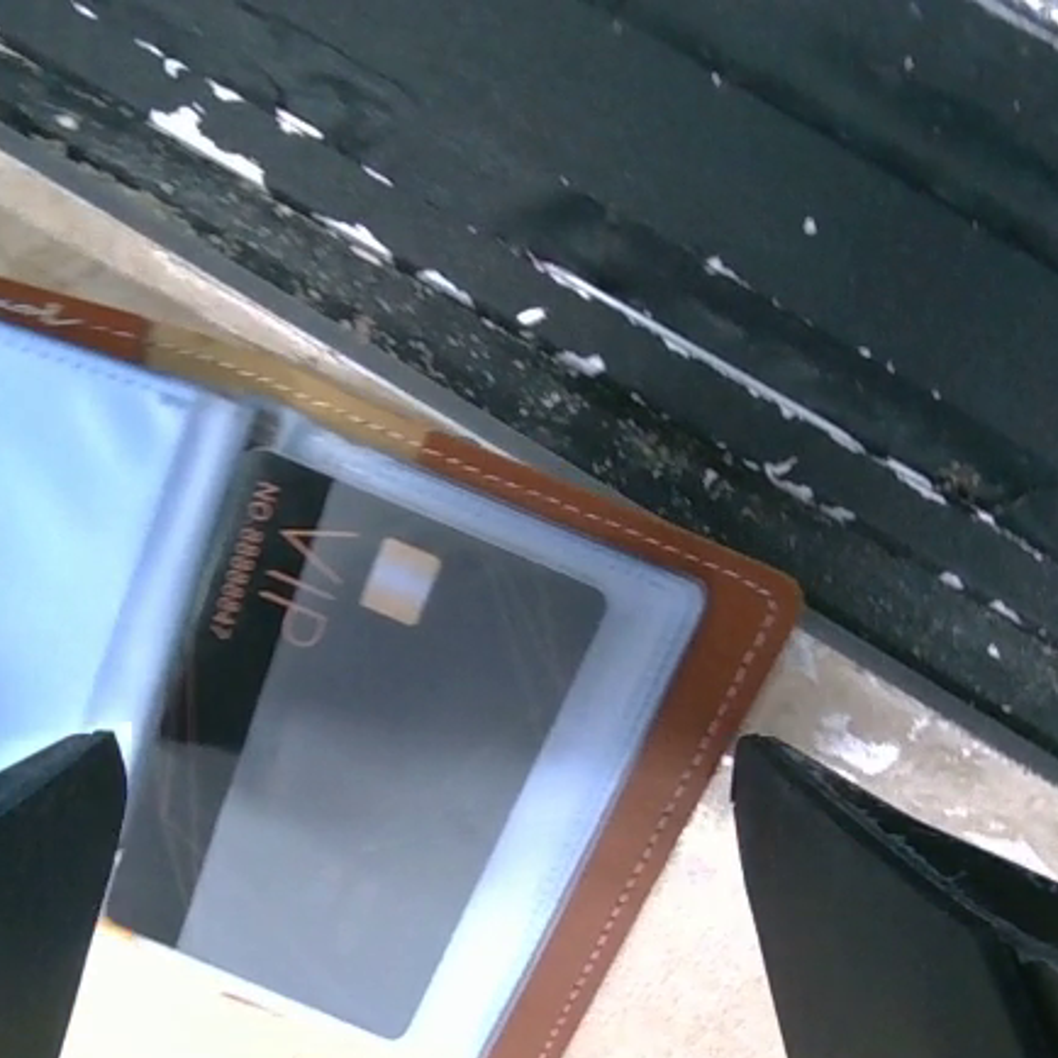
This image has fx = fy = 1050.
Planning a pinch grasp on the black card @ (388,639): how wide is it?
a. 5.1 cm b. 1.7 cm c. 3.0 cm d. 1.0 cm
a.

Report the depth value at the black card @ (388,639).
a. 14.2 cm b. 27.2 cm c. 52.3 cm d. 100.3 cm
a.

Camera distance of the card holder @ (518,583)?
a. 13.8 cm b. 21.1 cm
a.

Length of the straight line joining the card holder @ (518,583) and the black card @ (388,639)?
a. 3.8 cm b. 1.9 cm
b.

